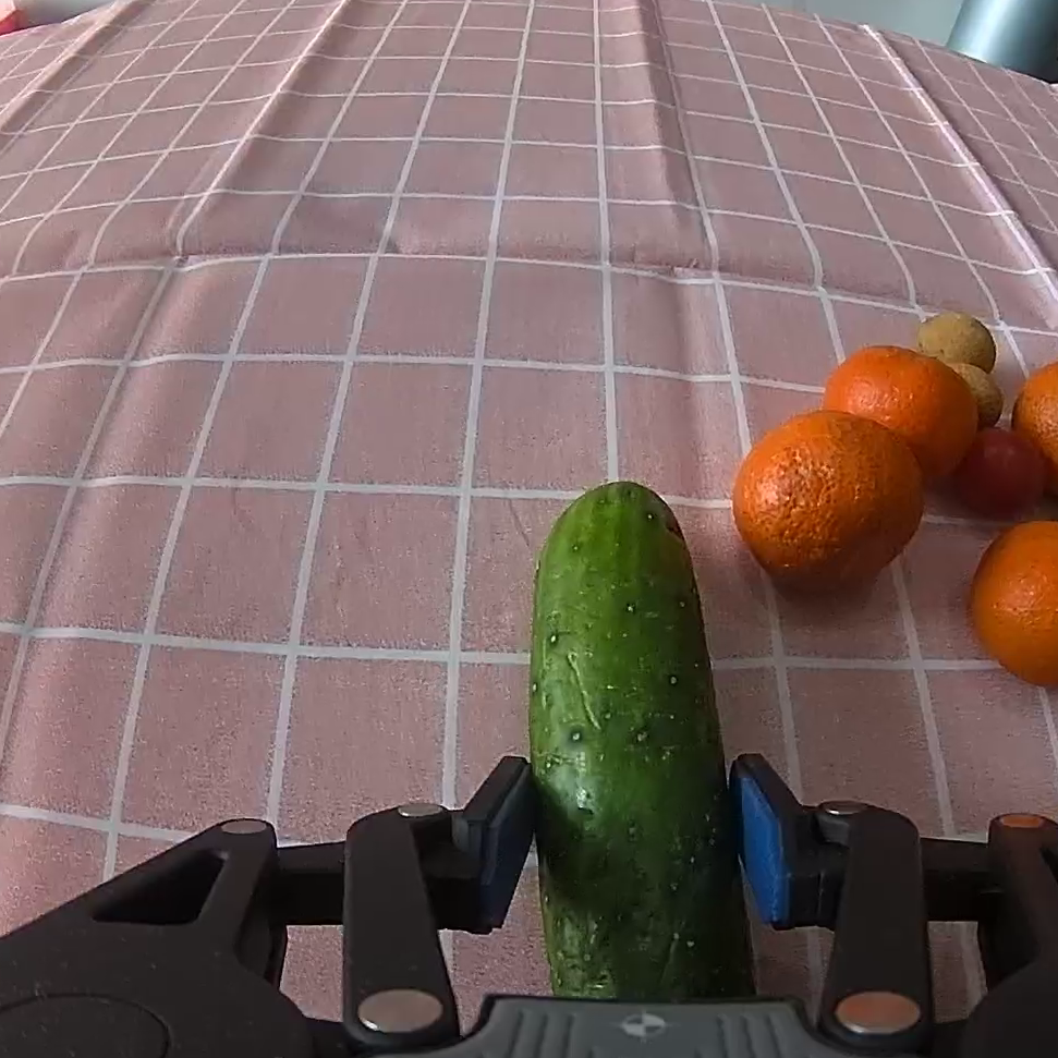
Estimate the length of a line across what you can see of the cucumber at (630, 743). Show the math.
Real span ≈ 3.4 cm
Opposite edges: (530, 753), (719, 735)
Span in pixels = √((719 - 530)² + (753 - 735)²) = 190 px
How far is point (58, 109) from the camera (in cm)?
29.6
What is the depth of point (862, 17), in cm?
139.1
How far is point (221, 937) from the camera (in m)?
0.067
